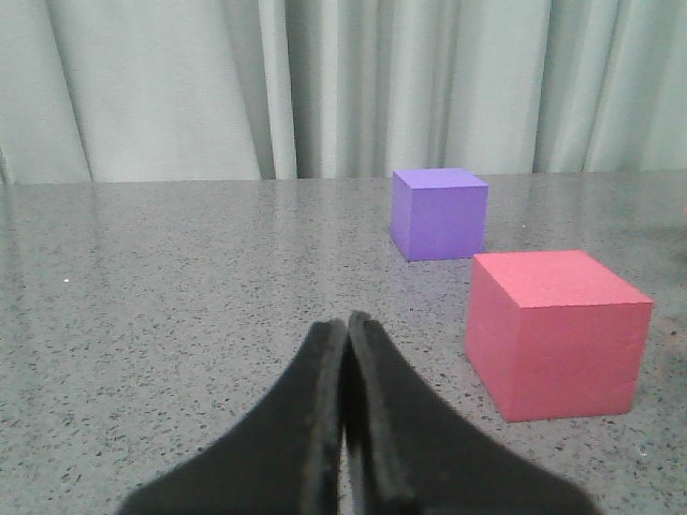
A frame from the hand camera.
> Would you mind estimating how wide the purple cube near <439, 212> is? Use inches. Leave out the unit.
3.1
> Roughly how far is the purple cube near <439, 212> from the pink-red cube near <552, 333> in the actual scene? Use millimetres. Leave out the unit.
185
